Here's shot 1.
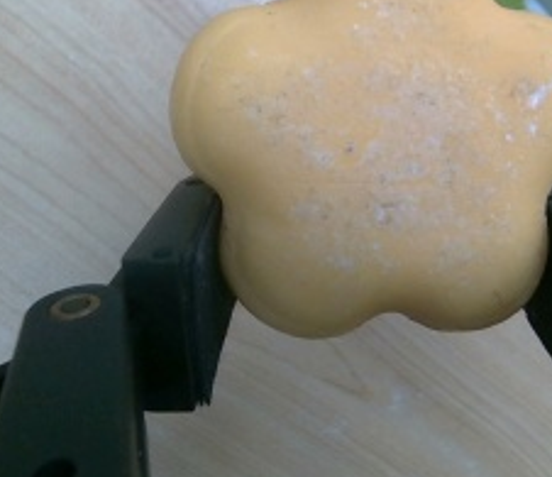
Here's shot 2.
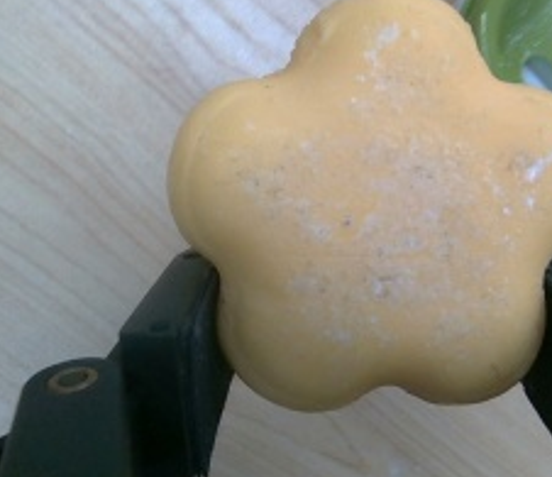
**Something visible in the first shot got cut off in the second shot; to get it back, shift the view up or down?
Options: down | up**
down

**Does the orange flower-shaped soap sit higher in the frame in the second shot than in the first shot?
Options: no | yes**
no

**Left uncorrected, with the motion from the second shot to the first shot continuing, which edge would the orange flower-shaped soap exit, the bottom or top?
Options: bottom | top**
top

